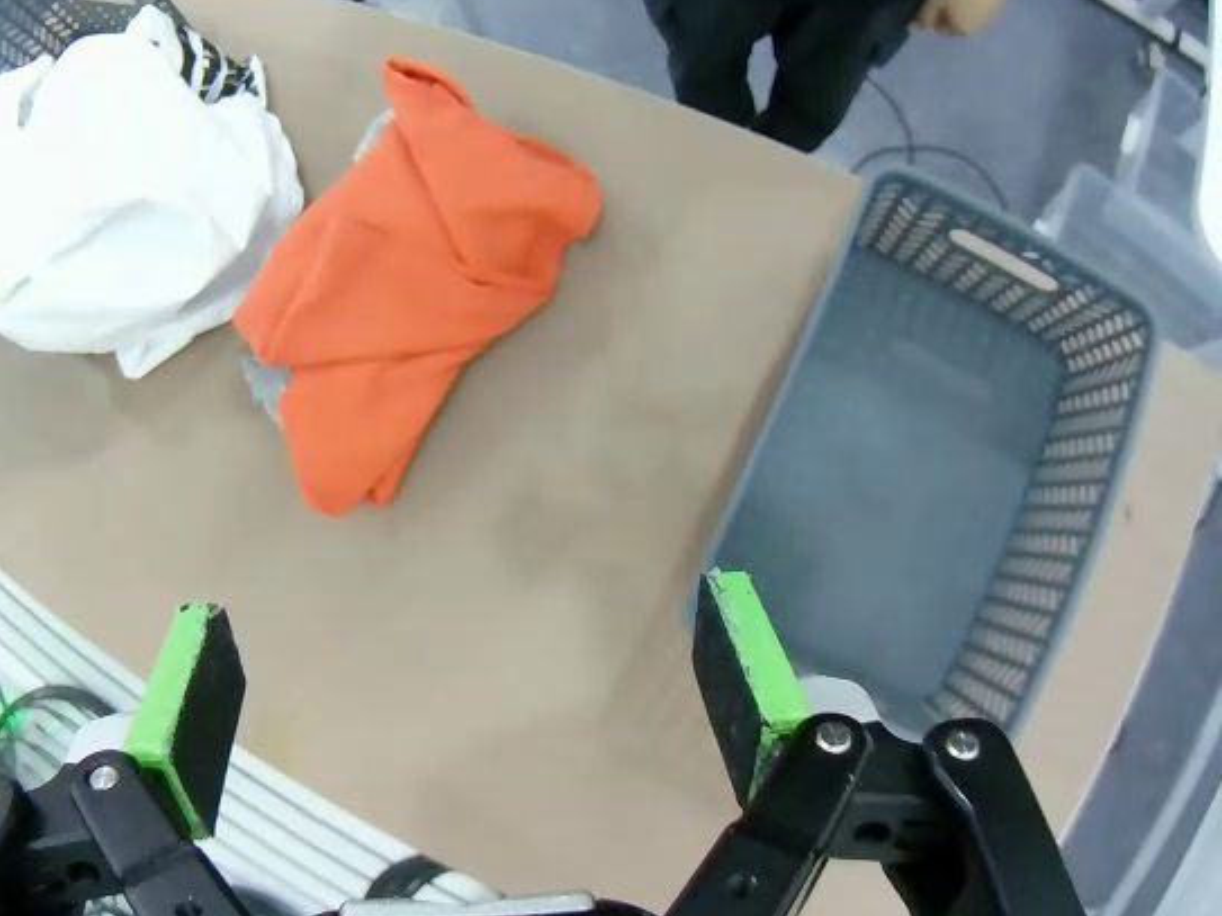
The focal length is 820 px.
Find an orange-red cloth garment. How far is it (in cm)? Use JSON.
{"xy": [435, 244], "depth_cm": 53.2}
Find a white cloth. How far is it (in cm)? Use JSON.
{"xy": [84, 208], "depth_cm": 50.2}
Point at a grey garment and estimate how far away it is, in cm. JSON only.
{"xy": [710, 23], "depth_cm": 81.2}
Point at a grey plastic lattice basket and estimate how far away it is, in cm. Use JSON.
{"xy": [43, 7], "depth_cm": 64.4}
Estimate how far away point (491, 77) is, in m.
0.62
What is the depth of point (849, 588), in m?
0.53
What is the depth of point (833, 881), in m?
0.50
